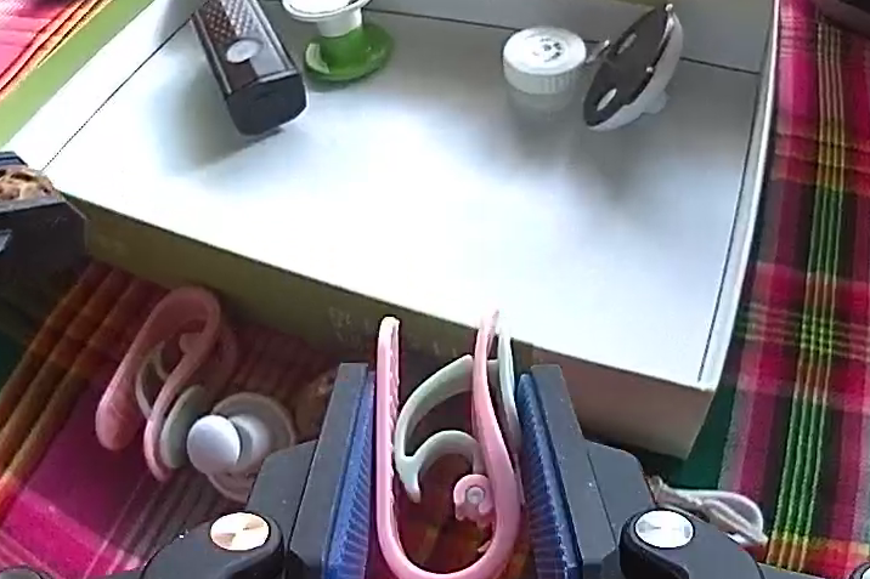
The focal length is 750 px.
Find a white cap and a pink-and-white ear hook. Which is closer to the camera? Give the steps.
White cap: at (543, 62), depth ~ 23.0 cm
Pink-and-white ear hook: at (490, 489), depth ~ 11.1 cm
Compare the depths: 11.1 < 23.0
Closer to the camera: pink-and-white ear hook
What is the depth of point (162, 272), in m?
0.201
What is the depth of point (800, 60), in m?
0.249
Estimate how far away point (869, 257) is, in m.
0.189
